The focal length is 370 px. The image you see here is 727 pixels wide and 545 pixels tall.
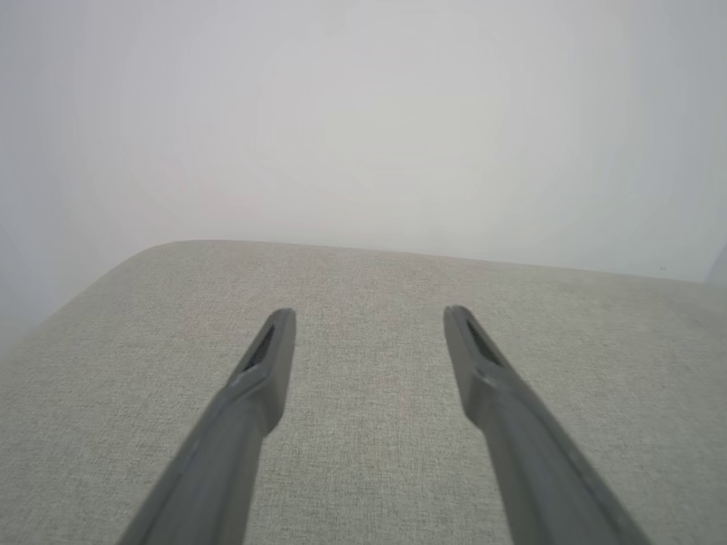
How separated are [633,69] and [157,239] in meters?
0.876

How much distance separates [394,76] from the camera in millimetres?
564

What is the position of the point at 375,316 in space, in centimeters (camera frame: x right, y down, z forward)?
(1.2, 4.3, 36.9)

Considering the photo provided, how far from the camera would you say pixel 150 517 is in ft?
0.181

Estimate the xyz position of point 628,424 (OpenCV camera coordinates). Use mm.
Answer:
(197, 113, 271)

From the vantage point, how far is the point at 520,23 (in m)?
0.521

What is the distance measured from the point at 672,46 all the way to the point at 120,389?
0.825 m

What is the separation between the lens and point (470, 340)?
8.8cm

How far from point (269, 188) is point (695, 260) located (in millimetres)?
851

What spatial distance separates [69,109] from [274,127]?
0.340 meters

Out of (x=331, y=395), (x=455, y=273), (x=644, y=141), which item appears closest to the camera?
(x=331, y=395)

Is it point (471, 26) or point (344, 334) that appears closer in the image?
point (344, 334)

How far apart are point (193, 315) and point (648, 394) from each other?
408 mm

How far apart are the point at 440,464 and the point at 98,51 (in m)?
0.722

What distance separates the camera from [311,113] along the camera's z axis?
59.9cm

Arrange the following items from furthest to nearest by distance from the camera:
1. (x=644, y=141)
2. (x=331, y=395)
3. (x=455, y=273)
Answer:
(x=644, y=141)
(x=455, y=273)
(x=331, y=395)

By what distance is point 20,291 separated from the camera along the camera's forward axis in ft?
2.628

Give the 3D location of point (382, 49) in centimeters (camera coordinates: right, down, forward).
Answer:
(2.7, -33.3, 54.4)

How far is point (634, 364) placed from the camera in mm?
327

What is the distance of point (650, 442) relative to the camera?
10.18 inches

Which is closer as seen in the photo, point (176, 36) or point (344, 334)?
point (344, 334)

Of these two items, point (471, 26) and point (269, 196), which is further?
point (269, 196)

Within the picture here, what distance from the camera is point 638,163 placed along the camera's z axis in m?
0.630
